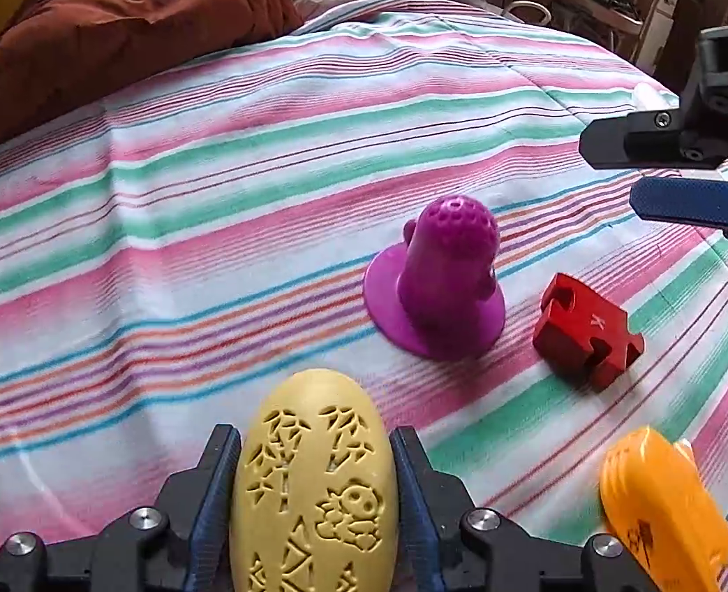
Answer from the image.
**What's the distance to the surface at 230,307 from the camera position?
Options: 0.233 m | 0.361 m | 0.151 m | 0.097 m**
0.151 m

**Checking: how far is the surface at 490,481 from my camera right now?
Options: 1.116 m | 0.534 m | 0.122 m | 0.255 m**
0.122 m

**Relative to the surface at 352,87, how far back does the surface at 597,66 sit?
Options: 0.139 m | 0.224 m**
0.139 m

